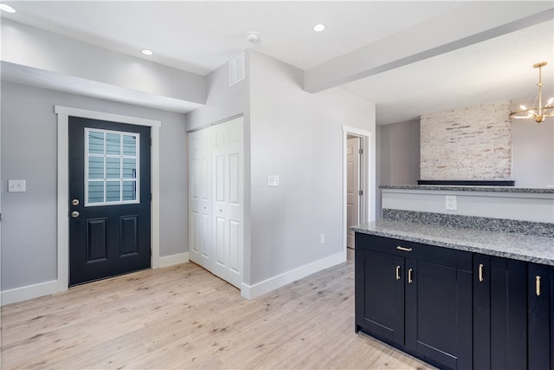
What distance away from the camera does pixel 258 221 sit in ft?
9.53

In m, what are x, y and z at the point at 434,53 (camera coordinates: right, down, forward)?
(1.44, -1.20, 2.33)

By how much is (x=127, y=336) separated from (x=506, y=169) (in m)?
6.22

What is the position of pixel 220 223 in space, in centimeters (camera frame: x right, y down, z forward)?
(-75, 51, 341)

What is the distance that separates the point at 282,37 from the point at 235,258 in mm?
2518

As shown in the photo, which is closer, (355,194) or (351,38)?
(351,38)

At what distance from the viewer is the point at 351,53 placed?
112 inches

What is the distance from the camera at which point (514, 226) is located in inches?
70.4

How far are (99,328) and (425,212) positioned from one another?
3040 millimetres

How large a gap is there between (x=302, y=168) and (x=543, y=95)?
453 centimetres

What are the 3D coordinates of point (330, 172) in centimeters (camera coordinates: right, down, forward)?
(79, -19, 382)

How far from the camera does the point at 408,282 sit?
1.85 m

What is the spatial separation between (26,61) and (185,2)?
5.33ft

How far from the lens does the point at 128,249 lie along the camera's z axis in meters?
3.55

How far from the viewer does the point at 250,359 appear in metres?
1.91

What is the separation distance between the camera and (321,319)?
2.44 metres

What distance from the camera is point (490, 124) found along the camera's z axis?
15.9 ft

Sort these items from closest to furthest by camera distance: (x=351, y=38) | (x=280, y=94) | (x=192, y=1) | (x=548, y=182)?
(x=192, y=1)
(x=351, y=38)
(x=280, y=94)
(x=548, y=182)

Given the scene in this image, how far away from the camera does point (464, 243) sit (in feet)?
5.28

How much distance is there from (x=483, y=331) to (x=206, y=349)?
1.91 metres

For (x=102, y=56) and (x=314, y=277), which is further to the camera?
(x=314, y=277)

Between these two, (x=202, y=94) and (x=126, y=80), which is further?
(x=202, y=94)

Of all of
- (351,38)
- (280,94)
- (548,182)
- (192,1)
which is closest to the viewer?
(192,1)
